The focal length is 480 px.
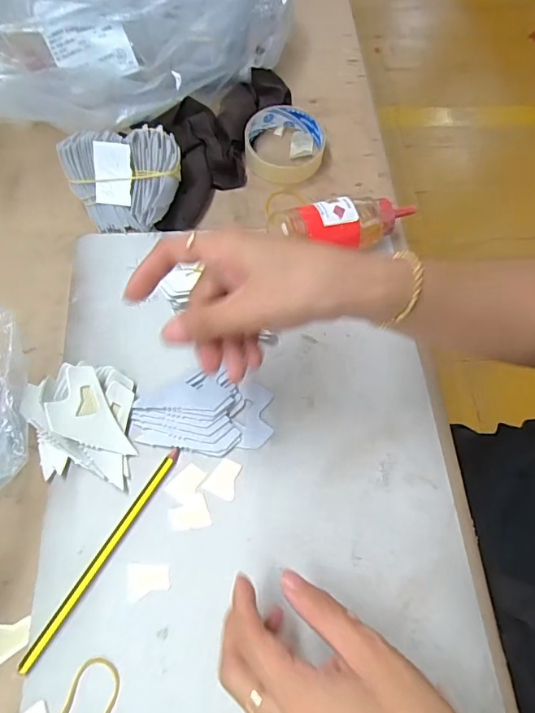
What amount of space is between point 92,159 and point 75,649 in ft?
1.275

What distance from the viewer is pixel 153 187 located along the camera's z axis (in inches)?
17.32

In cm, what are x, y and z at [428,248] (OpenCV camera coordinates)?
(47.4, -31.9, 143.1)

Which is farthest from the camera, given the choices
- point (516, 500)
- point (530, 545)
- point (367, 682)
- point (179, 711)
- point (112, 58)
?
point (112, 58)

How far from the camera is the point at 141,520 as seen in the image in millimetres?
350

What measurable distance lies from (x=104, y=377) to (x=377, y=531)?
239mm

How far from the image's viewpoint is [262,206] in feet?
1.598

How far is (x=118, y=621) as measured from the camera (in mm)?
323

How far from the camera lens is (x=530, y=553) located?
33.8 centimetres

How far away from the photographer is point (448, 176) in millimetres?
1546

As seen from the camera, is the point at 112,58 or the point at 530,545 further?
the point at 112,58

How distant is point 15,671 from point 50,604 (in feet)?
0.132

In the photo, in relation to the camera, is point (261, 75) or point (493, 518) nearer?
point (493, 518)

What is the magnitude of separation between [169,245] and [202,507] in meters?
0.191

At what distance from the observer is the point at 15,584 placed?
1.090ft

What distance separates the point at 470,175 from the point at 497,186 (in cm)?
9.1

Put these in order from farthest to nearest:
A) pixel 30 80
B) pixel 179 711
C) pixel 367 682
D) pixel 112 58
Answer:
pixel 112 58
pixel 30 80
pixel 179 711
pixel 367 682

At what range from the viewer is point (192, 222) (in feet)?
1.564

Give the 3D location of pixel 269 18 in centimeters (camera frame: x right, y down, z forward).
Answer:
(0.2, -36.1, 51.7)

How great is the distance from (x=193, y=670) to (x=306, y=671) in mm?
117

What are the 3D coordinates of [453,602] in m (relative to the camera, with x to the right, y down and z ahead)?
(0.130, 0.172, 0.338)

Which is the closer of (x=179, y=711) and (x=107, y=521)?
(x=179, y=711)

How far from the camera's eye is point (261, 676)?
0.787ft
